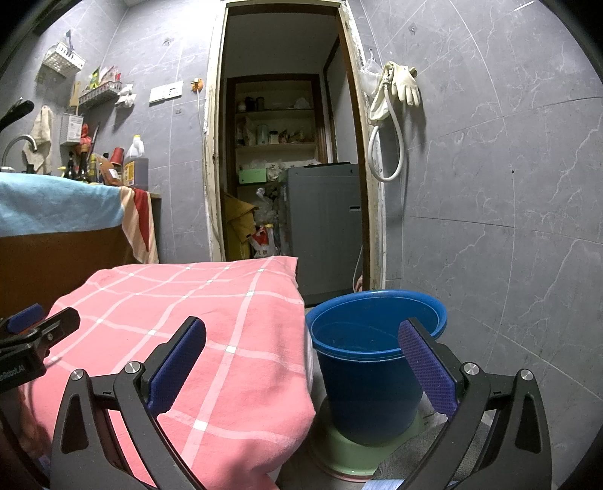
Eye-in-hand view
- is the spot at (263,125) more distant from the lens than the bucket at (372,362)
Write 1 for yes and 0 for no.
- 1
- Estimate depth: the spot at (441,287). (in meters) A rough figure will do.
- about 0.73 meters
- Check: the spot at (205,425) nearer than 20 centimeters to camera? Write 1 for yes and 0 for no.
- 1
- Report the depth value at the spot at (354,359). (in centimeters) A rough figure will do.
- about 28 centimeters
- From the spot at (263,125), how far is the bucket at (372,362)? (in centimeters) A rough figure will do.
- about 229 centimeters
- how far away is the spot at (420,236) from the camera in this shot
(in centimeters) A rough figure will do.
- about 85 centimeters
